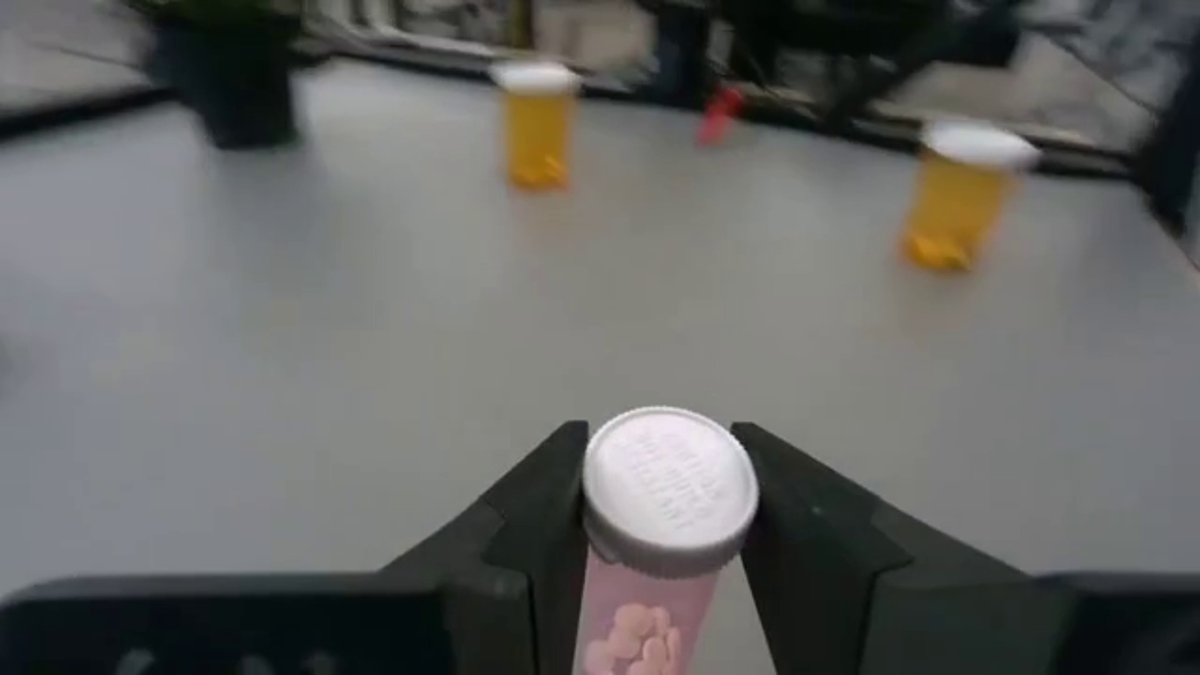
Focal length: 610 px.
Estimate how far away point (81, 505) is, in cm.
17.1
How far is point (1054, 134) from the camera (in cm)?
46.8
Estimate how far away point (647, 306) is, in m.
0.275
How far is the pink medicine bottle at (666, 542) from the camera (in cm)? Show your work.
Real size ≈ 2.1 cm
Edges: (589, 539), (739, 546)
Size in the image = √((739 − 589)² + (546 − 539)²) = 150 px
Distance from the camera = focal length × real size / size in the image = 610 × 2.1 / 150 = 8.5 cm
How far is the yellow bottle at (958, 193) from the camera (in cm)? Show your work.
Real size ≈ 4.4 cm
Edges: (920, 170), (998, 218)
Size in the image = √((998 − 920)² + (218 − 170)²) = 92 px
Distance from the camera = focal length × real size / size in the image = 610 × 4.4 / 92 = 29.2 cm
